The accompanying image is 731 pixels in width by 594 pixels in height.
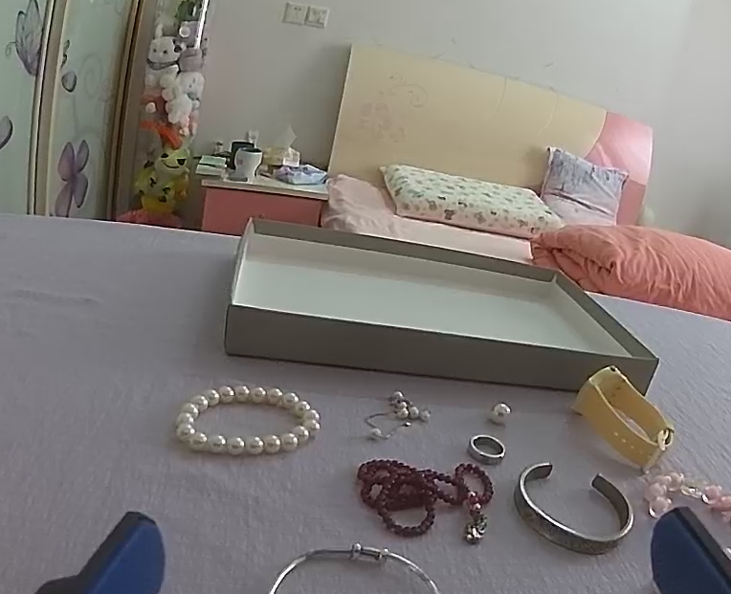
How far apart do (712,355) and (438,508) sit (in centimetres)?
46.5

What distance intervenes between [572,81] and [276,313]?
2.545 meters

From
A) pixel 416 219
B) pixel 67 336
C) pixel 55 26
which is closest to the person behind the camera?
pixel 67 336

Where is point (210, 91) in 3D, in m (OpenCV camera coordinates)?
(-0.642, -0.855, 2.273)

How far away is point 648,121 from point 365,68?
1.429 m

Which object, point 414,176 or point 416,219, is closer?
point 416,219

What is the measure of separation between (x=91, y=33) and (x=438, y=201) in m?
1.344

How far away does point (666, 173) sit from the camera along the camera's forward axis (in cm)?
271.6

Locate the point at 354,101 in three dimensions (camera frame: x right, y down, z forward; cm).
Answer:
(-5.3, -80.0, 232.0)

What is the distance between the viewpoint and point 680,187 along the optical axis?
2.759m

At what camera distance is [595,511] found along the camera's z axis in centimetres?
29.2

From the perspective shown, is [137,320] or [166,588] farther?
[137,320]

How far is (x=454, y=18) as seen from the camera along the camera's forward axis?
2.304m

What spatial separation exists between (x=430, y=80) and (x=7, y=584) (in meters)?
2.422

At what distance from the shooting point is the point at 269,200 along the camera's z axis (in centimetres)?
213.5

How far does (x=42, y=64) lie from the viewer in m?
1.326

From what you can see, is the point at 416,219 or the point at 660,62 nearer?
the point at 416,219

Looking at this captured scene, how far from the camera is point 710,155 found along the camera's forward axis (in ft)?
8.921

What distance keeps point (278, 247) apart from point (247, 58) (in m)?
1.974

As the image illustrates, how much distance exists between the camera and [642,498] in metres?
0.309

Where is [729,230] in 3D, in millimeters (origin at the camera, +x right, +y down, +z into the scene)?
(2073, -433, 2906)

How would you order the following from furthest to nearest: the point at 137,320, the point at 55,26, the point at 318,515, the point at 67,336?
the point at 55,26
the point at 137,320
the point at 67,336
the point at 318,515

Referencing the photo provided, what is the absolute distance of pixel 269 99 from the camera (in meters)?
2.328
